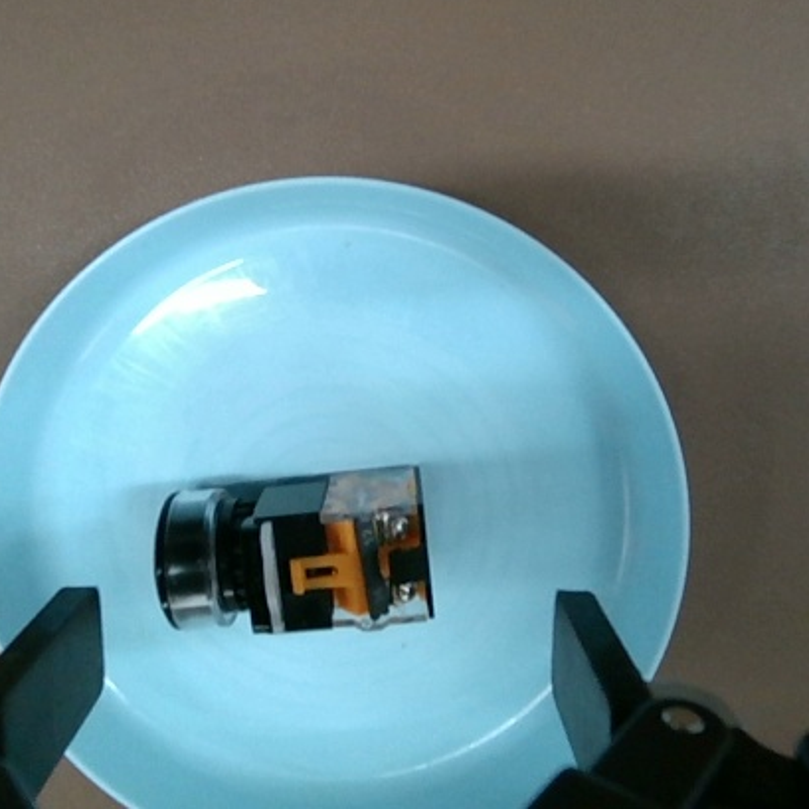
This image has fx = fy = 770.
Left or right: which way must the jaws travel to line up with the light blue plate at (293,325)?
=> Left
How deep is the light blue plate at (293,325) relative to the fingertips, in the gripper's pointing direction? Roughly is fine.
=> 0.05 m
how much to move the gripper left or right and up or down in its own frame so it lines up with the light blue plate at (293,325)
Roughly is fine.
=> Left 0.01 m and up 0.06 m
